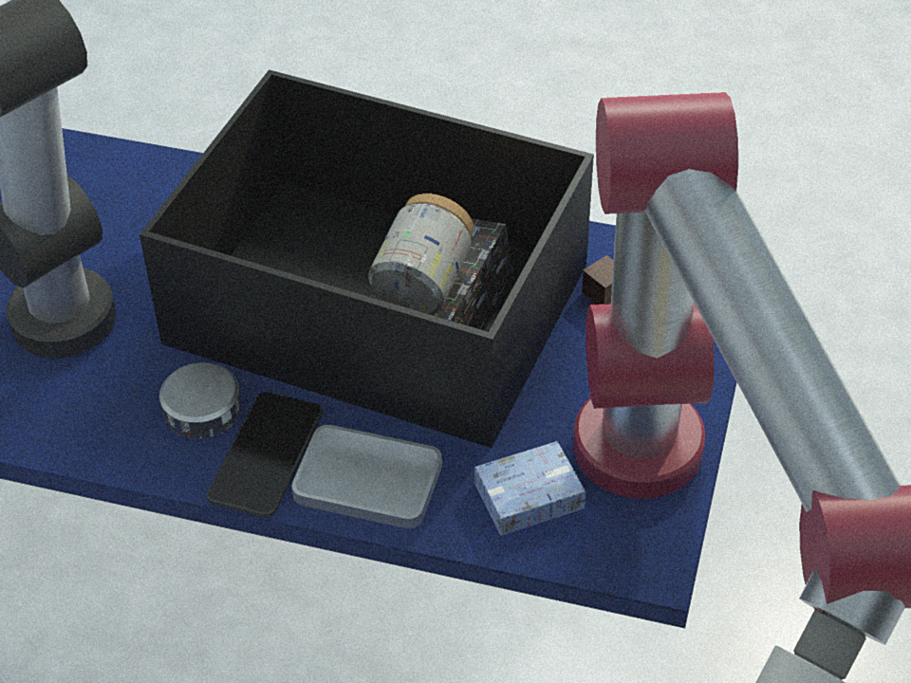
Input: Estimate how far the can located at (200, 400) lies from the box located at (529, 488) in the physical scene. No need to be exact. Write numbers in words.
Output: Thirty-seven centimetres.
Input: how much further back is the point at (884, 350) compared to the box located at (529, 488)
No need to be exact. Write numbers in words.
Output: One hundred eleven centimetres.
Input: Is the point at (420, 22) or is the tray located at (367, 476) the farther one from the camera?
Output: The point at (420, 22).
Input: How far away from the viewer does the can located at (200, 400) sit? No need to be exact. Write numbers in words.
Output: One hundred seventy-nine centimetres.
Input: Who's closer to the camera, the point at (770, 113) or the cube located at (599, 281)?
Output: The cube located at (599, 281).
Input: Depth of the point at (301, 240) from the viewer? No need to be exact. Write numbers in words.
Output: Two hundred centimetres.
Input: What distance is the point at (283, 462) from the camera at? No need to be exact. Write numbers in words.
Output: One hundred seventy-seven centimetres.
